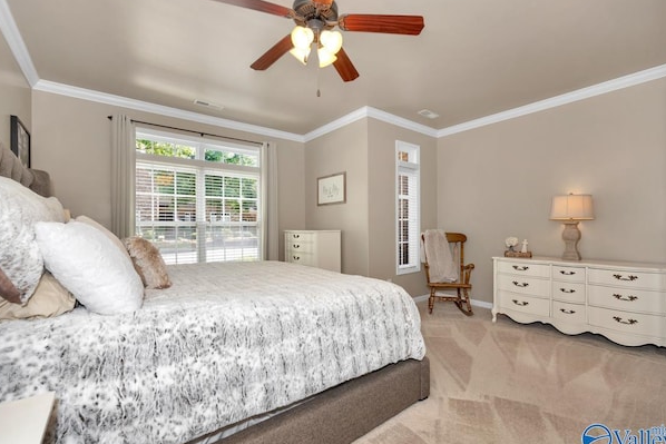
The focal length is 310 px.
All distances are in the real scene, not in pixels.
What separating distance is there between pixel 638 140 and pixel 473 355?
8.98 ft

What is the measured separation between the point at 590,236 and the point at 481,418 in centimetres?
272

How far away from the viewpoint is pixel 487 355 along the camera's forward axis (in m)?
2.69

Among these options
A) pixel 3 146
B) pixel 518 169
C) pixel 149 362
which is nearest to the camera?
pixel 149 362

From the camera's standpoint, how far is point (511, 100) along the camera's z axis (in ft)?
12.2

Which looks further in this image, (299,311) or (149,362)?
(299,311)

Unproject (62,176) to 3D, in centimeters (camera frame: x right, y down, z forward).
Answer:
(-291, -49, 347)

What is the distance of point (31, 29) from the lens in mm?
2488

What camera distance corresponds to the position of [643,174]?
306 centimetres

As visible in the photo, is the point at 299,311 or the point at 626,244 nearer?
the point at 299,311

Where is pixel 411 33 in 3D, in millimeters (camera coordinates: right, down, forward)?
(462, -1101, 1846)

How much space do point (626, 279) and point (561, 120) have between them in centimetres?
191

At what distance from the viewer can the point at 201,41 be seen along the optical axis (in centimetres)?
263

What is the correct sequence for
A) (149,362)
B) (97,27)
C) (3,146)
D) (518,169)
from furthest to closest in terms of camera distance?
(518,169)
(97,27)
(3,146)
(149,362)

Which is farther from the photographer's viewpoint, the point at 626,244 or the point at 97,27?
the point at 626,244

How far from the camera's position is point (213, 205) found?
172 inches

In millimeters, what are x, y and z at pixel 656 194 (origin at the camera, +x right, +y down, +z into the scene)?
(3149, -270, 2977)

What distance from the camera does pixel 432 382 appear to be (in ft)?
7.35

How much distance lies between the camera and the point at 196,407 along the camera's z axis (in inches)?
46.9

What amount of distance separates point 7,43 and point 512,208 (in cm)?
526

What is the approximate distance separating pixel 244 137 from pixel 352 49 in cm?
242

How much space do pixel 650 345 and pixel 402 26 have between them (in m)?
3.56

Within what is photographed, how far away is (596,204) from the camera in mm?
3356
